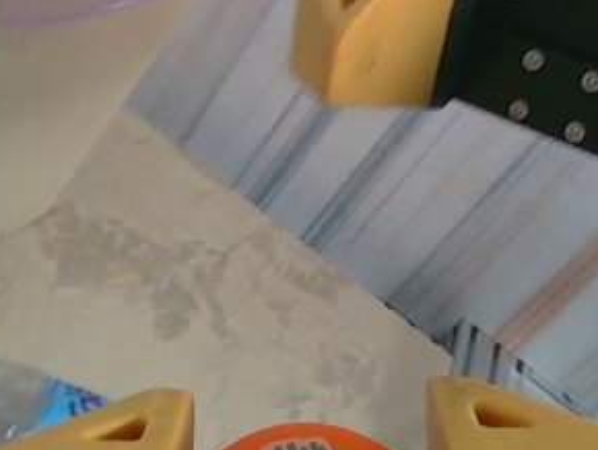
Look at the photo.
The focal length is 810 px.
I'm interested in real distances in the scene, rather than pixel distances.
What is the distance between pixel (58, 126) and pixel (116, 176), measured point to point?
Approx. 9.2 in

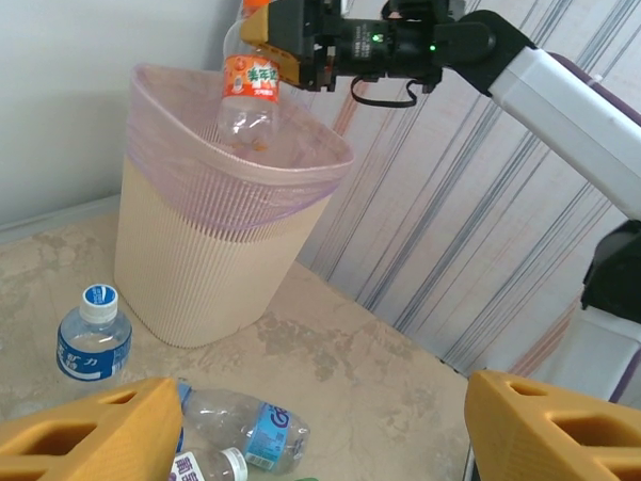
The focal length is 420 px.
What is the distance between pixel (146, 350) and pixel (132, 245), measured point to point?
Approx. 5.4 in

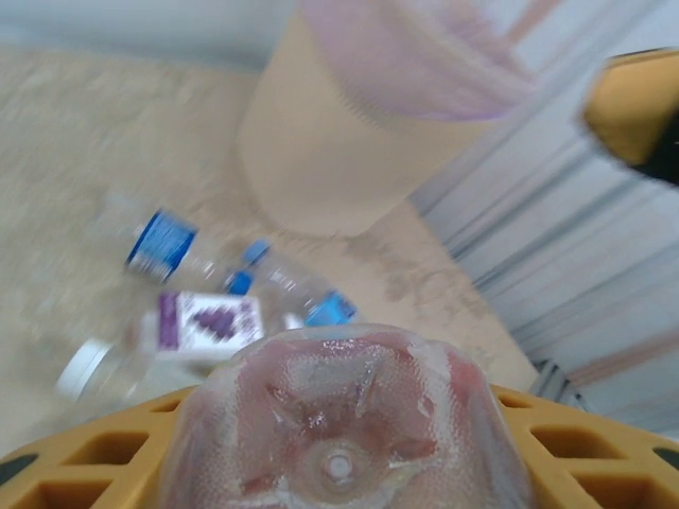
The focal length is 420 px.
What is the distance between pixel (167, 83) and pixel (406, 460), measured point to point?
Approx. 25.3 in

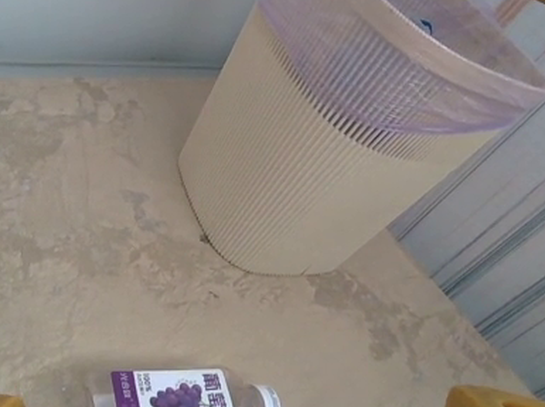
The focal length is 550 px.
What is the distance between pixel (418, 305) and pixel (84, 380), measured point to point?
Approx. 18.2 in

